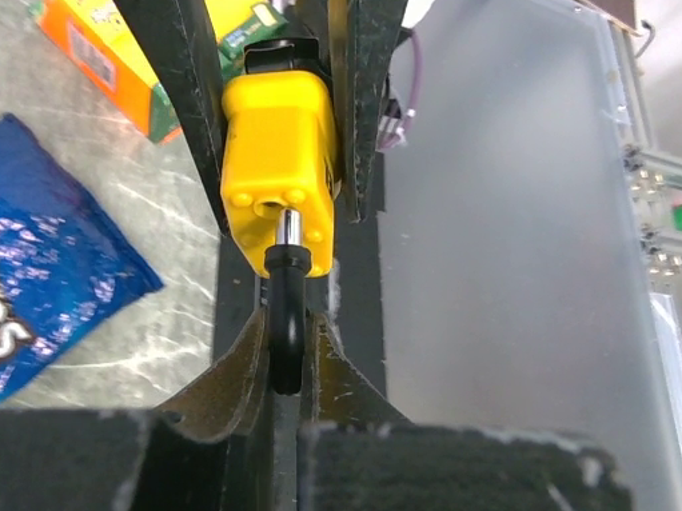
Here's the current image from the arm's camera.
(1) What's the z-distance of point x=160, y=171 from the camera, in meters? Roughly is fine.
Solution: approx. 0.44 meters
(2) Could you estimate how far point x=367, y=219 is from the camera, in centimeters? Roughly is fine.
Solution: approx. 51 centimeters
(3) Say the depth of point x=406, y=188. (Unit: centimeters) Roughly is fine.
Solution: approx. 54 centimeters
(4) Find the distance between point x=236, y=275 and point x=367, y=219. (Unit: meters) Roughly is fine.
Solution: approx. 0.14 meters
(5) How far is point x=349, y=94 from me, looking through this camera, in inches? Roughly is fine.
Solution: approx. 5 inches
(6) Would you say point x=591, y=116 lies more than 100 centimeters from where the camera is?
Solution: no
